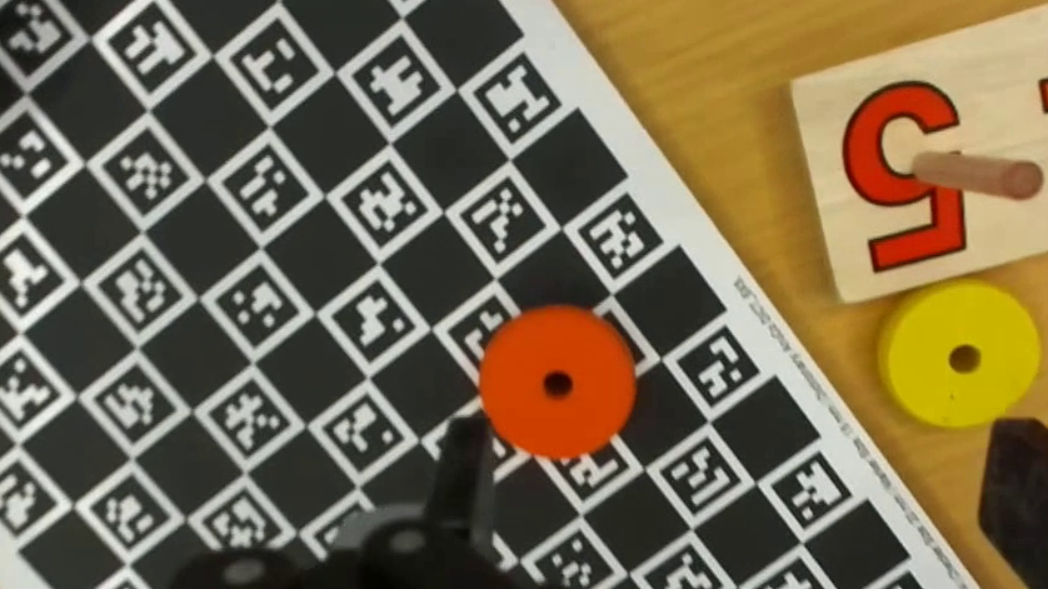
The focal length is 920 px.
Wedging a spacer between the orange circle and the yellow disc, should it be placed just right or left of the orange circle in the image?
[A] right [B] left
A
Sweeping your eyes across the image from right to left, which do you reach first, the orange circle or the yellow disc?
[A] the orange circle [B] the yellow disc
B
